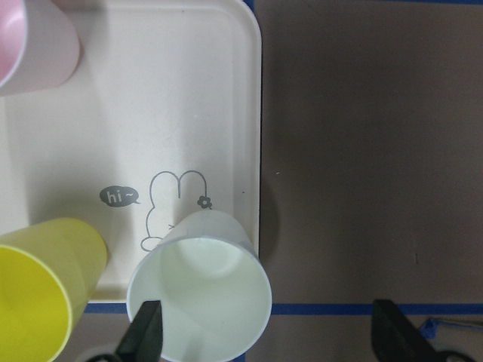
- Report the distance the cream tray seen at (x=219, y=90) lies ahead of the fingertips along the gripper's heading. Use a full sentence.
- The gripper's remaining advance to be level with the cream tray seen at (x=219, y=90) is 9.9 centimeters.
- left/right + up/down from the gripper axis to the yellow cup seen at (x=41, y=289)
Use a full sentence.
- The in-plane displacement from the gripper axis to the yellow cup seen at (x=41, y=289) amounts to 15.0 centimeters left and 2.4 centimeters down.
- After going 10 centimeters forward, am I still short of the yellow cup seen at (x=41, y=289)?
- no
